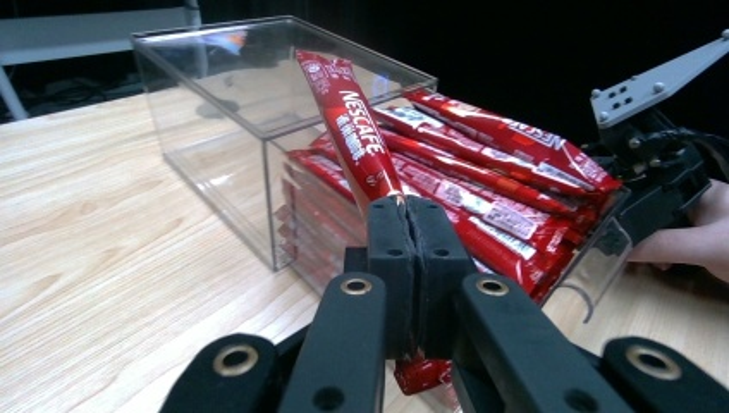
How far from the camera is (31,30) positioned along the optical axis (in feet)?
4.476

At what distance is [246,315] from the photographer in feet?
0.786

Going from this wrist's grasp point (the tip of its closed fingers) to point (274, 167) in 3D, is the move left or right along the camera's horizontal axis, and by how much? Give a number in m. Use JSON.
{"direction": "left", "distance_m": 0.061}

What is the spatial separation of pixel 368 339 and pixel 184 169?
307 millimetres

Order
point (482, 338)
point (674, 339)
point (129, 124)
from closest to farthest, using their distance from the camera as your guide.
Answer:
point (482, 338), point (674, 339), point (129, 124)

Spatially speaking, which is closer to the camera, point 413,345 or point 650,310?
point 413,345

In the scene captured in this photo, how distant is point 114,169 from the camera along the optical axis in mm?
337

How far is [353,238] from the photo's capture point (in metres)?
0.197

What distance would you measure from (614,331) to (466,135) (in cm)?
17.8

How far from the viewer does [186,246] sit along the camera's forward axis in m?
0.277

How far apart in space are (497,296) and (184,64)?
31.8cm

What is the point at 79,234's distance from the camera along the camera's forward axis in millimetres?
274

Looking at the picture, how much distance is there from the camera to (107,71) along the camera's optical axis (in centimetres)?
171.1

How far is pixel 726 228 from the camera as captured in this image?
23.8 cm

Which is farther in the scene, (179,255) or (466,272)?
(179,255)

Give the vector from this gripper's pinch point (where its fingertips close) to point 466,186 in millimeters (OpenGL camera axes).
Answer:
(47, 17, -95)

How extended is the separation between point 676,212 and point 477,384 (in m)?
0.260

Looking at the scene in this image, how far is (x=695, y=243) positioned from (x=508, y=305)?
0.262 meters

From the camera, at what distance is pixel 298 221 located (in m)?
0.230

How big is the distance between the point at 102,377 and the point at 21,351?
2.00 inches

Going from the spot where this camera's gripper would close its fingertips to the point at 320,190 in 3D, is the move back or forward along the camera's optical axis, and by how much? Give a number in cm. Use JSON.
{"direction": "forward", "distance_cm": 9.4}

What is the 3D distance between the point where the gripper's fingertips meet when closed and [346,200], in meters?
0.084

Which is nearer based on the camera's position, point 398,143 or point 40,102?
point 398,143

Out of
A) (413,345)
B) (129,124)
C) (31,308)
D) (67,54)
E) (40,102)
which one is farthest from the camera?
(40,102)

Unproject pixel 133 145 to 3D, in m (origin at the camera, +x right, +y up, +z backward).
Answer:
(-0.229, 0.060, -0.370)

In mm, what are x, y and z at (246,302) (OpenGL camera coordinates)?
(-77, -64, -247)

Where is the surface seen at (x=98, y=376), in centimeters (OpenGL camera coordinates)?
(-14.4, -9.3, -20.1)
